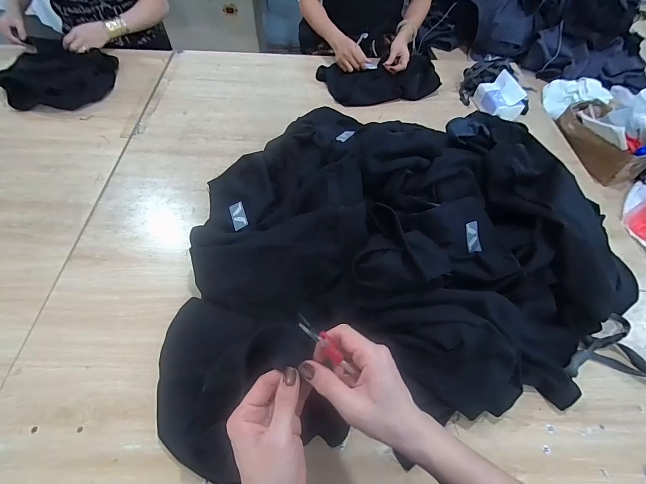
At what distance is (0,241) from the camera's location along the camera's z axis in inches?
24.04

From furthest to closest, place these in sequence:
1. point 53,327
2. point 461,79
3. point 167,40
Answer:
1. point 167,40
2. point 461,79
3. point 53,327

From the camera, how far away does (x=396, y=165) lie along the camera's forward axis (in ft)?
1.72

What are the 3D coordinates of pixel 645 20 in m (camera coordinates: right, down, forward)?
(1.364, -0.935, 1.296)

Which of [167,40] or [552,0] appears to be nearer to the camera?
[552,0]

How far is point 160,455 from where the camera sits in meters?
0.44

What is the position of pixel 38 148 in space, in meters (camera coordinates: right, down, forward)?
(-0.711, -0.234, 0.766)

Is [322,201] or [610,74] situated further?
[610,74]

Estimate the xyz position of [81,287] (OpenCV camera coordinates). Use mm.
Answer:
(-457, 85, 580)

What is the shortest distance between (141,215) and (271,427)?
0.59 m

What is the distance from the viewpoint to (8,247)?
0.60 m

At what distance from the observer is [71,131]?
80.0cm

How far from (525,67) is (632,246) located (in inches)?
29.98

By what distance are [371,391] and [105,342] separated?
0.49 m

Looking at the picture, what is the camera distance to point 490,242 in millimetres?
523

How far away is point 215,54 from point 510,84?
3.025ft

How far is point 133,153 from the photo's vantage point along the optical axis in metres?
0.77

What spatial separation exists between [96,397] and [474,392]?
586 millimetres

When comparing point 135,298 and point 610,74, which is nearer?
point 135,298

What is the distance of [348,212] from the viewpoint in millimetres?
476

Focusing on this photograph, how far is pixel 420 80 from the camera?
929 mm

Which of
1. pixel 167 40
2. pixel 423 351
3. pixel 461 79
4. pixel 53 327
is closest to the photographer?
pixel 423 351

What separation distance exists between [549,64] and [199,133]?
3.755 feet
